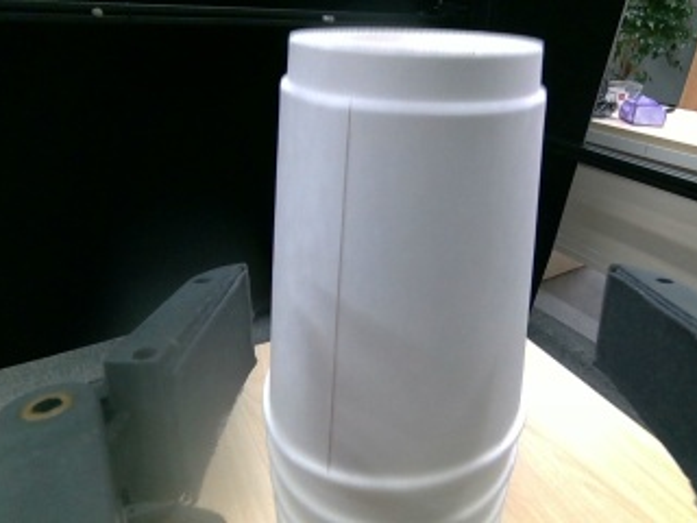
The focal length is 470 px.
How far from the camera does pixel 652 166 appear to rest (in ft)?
3.370

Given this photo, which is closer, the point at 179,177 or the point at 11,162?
the point at 11,162

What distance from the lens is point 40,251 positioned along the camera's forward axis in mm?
1212

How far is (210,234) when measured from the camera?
137.9 cm

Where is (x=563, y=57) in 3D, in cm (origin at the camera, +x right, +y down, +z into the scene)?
(53.6, -50.9, 114.0)

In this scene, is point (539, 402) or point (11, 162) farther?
point (11, 162)

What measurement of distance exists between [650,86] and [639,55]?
11.18 inches

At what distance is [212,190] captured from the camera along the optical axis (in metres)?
1.315

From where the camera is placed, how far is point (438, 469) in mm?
119

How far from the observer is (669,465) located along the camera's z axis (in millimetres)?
450

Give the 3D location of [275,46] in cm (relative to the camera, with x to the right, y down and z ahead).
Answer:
(-18.3, -54.5, 121.1)

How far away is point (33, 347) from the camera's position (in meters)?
1.325

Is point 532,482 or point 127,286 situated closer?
point 532,482

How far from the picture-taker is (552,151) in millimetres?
1206

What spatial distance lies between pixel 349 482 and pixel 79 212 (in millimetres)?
1280

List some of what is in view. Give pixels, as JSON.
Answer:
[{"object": "top cup", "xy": [412, 242]}]

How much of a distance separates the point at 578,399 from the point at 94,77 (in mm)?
1147

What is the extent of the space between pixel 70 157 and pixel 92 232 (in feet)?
0.638
